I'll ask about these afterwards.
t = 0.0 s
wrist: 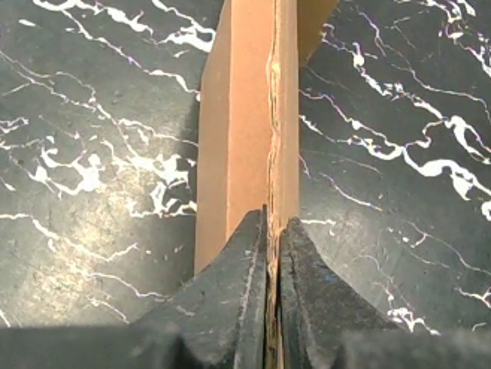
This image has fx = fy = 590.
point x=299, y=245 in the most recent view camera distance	119 millimeters
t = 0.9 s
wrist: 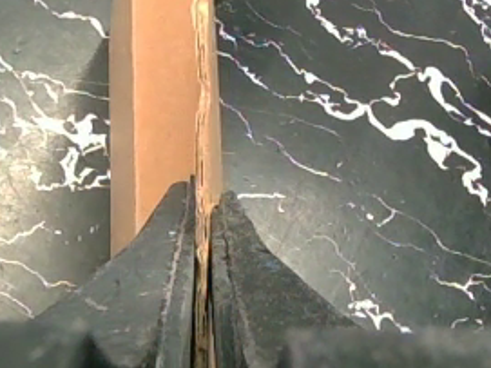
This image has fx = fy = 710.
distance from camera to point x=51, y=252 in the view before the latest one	369 millimeters
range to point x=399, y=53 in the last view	474 millimeters
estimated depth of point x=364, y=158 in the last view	447 millimeters
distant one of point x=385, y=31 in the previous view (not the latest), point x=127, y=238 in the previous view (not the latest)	point x=385, y=31 in the previous view (not the latest)
